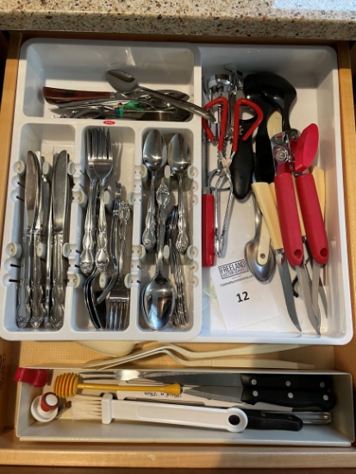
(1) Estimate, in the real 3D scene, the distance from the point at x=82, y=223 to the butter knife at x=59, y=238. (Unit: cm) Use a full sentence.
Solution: The direct distance between the point at x=82, y=223 and the butter knife at x=59, y=238 works out to 3.4 cm.
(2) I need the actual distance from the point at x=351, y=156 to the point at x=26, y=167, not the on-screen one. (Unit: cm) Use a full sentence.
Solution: Taking depth into account, the point at x=351, y=156 and the point at x=26, y=167 are 41.4 cm apart.
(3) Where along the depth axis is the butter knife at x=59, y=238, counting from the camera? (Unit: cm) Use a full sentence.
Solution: The butter knife at x=59, y=238 appears at a camera distance of 76.9 cm.
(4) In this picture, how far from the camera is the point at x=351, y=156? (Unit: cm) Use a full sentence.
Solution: From where the picture was taken, the point at x=351, y=156 is about 78.5 cm away.
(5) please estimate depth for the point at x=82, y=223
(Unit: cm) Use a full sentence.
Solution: Measured from the camera, the point at x=82, y=223 is 77.6 cm away.
